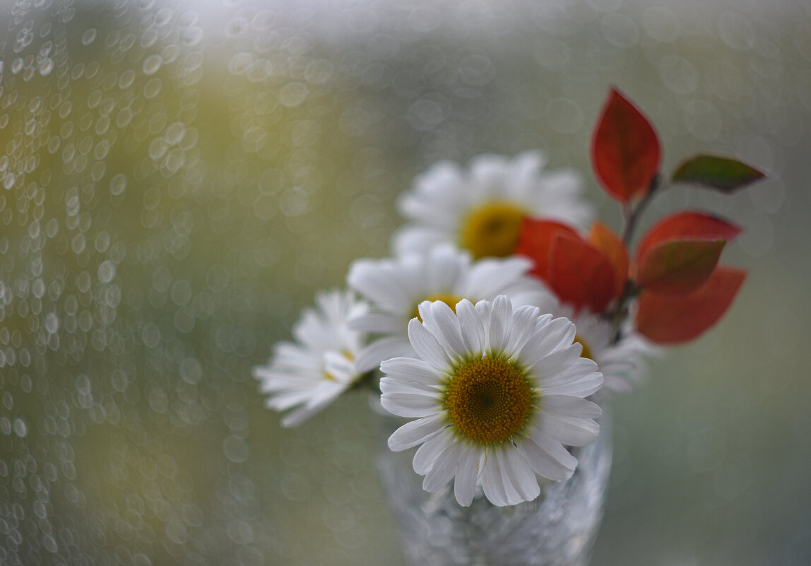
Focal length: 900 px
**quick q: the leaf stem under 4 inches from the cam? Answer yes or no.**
no

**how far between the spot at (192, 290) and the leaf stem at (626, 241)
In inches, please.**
6.0 inches

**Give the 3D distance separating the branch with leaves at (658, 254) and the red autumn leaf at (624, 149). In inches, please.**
1.4 inches

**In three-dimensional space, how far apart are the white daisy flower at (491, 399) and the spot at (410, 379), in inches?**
0.8 inches

